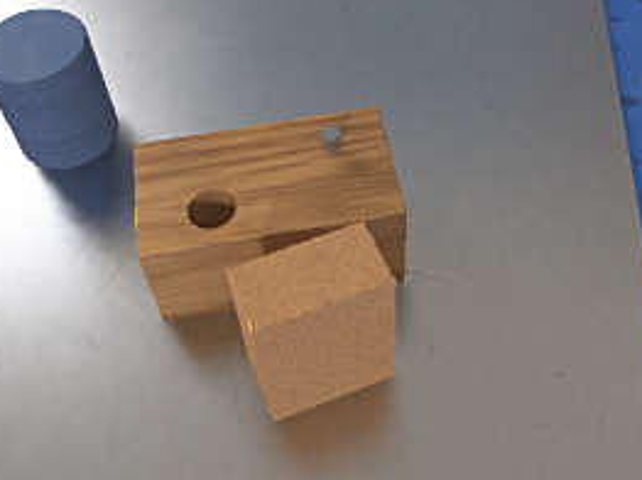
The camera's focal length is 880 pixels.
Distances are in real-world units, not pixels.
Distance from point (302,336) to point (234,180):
9 cm
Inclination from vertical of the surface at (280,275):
90 deg
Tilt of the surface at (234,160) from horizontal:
0 deg
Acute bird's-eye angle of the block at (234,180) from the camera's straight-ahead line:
86 deg
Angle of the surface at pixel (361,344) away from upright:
0 deg
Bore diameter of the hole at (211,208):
2 cm
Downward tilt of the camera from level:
54 deg
